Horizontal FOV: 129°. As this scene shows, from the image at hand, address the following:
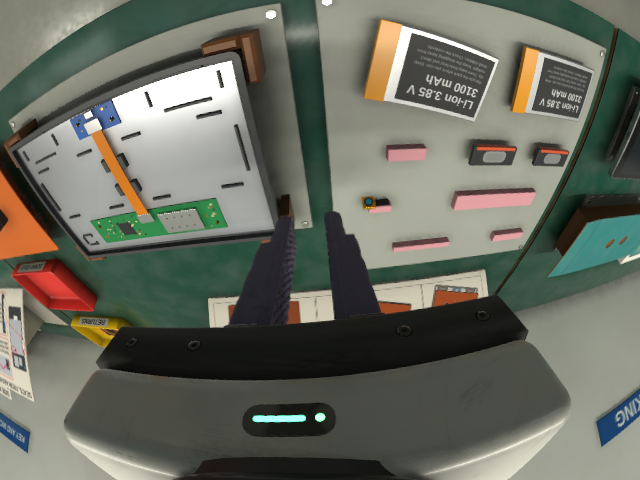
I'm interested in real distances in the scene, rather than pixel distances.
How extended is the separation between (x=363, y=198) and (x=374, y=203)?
0.01 m

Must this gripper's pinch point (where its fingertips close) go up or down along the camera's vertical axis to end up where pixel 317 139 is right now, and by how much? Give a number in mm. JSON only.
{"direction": "up", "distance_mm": 74}

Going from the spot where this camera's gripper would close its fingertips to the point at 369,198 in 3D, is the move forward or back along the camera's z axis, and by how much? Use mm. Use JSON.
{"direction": "forward", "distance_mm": 53}

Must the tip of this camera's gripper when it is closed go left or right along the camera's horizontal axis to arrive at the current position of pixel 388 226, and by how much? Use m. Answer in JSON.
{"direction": "right", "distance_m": 0.080}

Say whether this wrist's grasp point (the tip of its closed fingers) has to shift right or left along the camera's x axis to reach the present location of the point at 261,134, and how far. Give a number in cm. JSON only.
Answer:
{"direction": "left", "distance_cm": 3.9}

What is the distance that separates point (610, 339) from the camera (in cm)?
43.9

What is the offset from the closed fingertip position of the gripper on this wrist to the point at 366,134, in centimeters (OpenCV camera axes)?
(4.4, -7.7, 0.7)

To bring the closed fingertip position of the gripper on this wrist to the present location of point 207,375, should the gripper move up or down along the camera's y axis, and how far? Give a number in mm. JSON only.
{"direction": "down", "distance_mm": 42}

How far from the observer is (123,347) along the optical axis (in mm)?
70

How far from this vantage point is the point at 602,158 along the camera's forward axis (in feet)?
0.75

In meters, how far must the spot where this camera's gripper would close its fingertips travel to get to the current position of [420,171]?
0.12

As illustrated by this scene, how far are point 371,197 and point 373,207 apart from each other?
1.0cm

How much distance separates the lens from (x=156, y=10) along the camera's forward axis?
12.7 centimetres

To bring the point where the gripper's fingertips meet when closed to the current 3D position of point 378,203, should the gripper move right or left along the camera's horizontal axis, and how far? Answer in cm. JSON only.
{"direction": "right", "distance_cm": 6.2}

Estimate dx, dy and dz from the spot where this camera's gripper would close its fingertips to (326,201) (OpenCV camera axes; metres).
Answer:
(0.013, -0.030, 0.066)

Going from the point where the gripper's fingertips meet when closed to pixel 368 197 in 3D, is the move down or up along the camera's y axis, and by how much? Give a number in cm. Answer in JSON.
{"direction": "up", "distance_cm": 3.2}

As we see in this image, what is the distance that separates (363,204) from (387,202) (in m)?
0.02

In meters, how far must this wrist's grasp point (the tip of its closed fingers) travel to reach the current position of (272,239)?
0.05

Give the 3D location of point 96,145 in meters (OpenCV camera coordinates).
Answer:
(-0.176, -0.075, 0.167)

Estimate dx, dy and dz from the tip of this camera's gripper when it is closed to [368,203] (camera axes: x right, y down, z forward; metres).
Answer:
(0.052, -0.026, 0.051)
